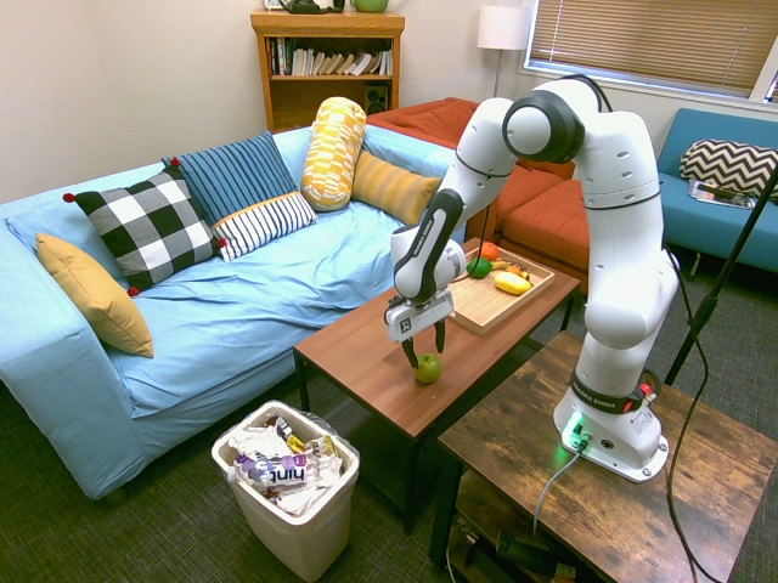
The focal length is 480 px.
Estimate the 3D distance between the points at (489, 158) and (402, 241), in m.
0.297
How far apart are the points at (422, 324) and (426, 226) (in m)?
0.318
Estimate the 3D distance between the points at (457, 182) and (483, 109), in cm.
13.0
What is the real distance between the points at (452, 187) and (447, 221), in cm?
6.2
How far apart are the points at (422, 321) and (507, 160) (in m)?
0.455
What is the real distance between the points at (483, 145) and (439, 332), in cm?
52.6
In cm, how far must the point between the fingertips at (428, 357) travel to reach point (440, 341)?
5.1
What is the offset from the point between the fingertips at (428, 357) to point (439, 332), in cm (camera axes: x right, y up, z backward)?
2.7, 6.5, 0.8
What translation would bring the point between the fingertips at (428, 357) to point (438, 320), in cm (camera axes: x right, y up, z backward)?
2.3, 9.7, 1.9
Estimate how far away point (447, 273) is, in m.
1.010
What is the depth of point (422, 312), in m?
1.162
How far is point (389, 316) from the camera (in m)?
1.114
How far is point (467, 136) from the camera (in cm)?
85.4
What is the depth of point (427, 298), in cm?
99.0
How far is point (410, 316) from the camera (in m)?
1.139
